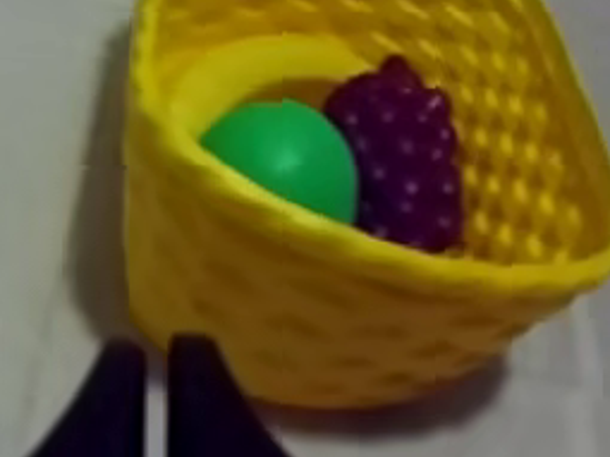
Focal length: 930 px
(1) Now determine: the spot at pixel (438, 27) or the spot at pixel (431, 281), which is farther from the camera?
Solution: Farther: the spot at pixel (438, 27)
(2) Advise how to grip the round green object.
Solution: Gently, from above, around its sides.
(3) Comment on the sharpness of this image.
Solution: The image is soft and somewhat blurry, with little fine detail.
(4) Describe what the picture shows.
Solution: A yellow woven-textured basket on a pale surface holds a round green object, a purple bunch of grapes and a curved yellow object, with dark gripper tips at the lower left.
